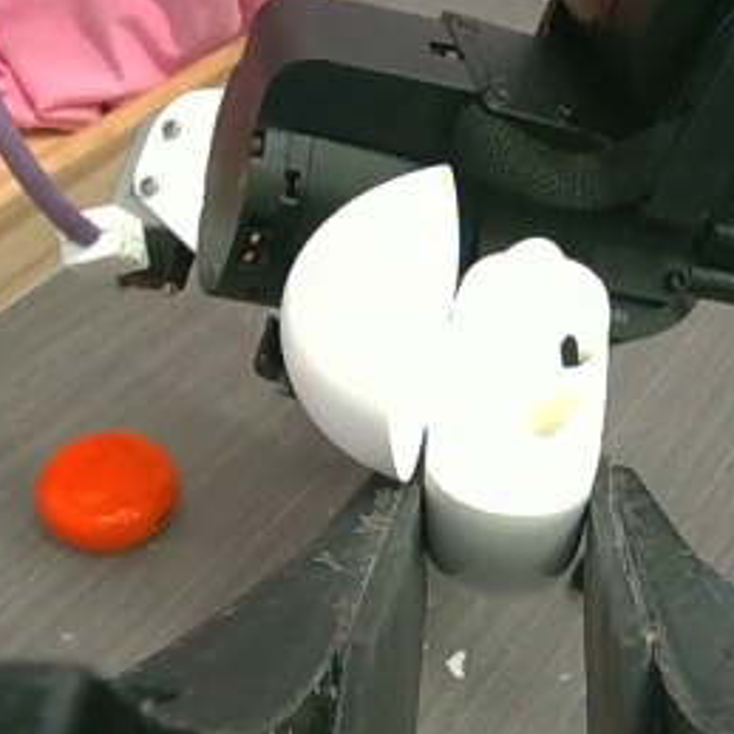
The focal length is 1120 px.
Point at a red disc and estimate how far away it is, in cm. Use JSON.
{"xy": [109, 488], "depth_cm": 39.6}
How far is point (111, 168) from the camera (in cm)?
52.5
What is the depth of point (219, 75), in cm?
57.6
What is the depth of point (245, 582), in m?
0.396
